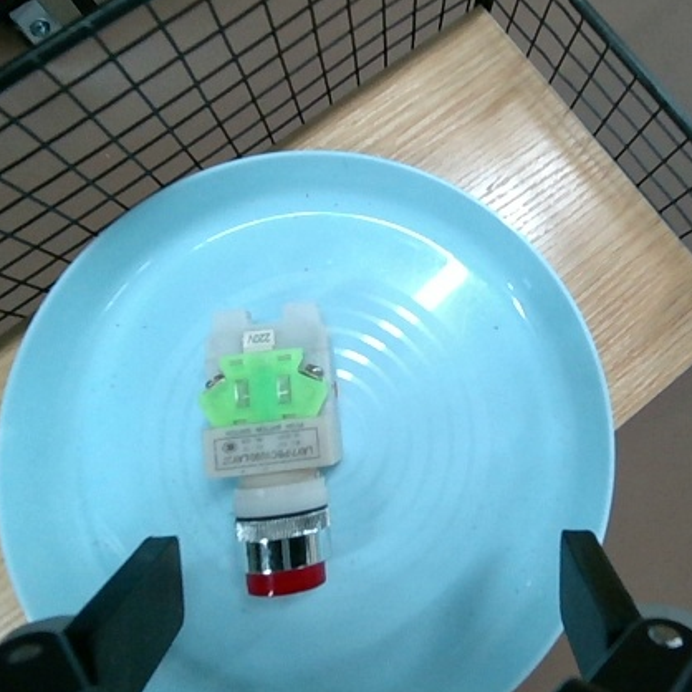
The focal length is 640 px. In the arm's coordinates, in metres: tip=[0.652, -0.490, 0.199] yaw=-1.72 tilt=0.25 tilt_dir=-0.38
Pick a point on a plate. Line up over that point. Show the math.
Plate: pixel (474, 404)
Spot straight below the gripper: (376, 517)
Gap right in the image ~ 0.034 m
Gap up in the image ~ 0.035 m
Image right, in the arm's axes = (cos(yaw), sin(yaw)) = (cos(-1.72), sin(-1.72)) = (-0.149, -0.989)
Image up, in the arm's axes = (-sin(yaw), cos(yaw)) = (0.989, -0.149)
Move = gap right * image right + gap up * image up = 0.034 * (-0.149, -0.989) + 0.035 * (0.989, -0.149) = (0.030, -0.039) m
Target = tip + move = (0.652, -0.490) + (0.030, -0.039) = (0.682, -0.529) m
Length of the move = sqrt(0.030**2 + (-0.039)**2) = 0.049 m
Lined up to begin with (within 0.02 m)? 0.049 >= 0.02, so no
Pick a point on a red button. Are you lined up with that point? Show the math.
Red button: pixel (280, 583)
Spot straight below the gripper: (376, 517)
Gap right in the image ~ -0.027 m
Gap up in the image ~ -0.014 m
Image right, in the arm's axes = (cos(yaw), sin(yaw)) = (cos(-1.72), sin(-1.72)) = (-0.149, -0.989)
Image up, in the arm's axes = (-sin(yaw), cos(yaw)) = (0.989, -0.149)
Move = gap right * image right + gap up * image up = -0.027 * (-0.149, -0.989) + (-0.014) * (0.989, -0.149) = (-0.010, 0.029) m
Target = tip + move = (0.652, -0.490) + (-0.010, 0.029) = (0.642, -0.461) m
Length of the move = sqrt((-0.010)**2 + 0.029**2) = 0.031 m
Lined up (within 0.02 m)? 0.031 >= 0.02, so no
